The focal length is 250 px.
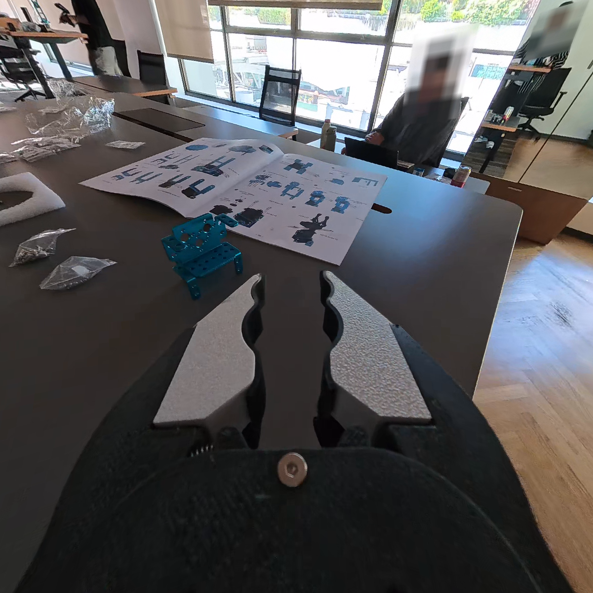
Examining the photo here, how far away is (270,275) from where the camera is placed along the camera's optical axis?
0.254 metres

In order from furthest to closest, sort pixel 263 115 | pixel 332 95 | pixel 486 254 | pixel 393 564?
pixel 332 95 → pixel 263 115 → pixel 486 254 → pixel 393 564

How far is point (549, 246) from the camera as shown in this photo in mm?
2229

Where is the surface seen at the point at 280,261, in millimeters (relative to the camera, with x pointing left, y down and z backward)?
(17, -39, -271)

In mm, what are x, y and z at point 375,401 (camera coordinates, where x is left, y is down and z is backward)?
(-21, 28, -67)

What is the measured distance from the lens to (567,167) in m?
1.893

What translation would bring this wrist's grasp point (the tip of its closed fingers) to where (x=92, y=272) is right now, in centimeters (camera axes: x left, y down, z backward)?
(19.0, -1.0, -8.0)

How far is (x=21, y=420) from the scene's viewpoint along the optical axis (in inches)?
6.02

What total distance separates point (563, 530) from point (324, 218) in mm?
1430

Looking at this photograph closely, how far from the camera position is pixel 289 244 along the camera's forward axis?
0.959 feet

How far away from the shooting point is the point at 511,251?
0.997 feet

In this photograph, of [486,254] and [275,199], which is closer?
[486,254]

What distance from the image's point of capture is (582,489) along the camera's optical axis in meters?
0.981

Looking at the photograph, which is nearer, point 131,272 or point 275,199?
point 131,272

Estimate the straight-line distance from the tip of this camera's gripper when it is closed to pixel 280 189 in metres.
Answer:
0.284

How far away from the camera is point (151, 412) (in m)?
0.065

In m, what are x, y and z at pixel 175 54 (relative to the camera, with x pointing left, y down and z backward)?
(1.960, -3.908, -4.023)

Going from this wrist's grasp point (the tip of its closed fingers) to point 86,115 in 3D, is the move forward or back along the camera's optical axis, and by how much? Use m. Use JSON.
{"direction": "forward", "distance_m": 0.396}

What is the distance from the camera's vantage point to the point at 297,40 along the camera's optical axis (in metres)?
3.071

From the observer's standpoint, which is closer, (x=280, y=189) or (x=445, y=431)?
(x=445, y=431)

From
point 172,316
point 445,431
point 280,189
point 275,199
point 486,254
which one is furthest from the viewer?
point 280,189

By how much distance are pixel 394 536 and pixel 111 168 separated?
1.842 ft

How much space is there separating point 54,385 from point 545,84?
2.963 meters

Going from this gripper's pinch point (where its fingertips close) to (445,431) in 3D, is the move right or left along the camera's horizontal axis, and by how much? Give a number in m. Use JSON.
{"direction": "right", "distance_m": 0.038}

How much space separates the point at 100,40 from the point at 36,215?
4513 millimetres

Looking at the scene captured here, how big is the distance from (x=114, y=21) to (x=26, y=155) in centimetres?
649.2

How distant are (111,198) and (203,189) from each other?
12.6cm
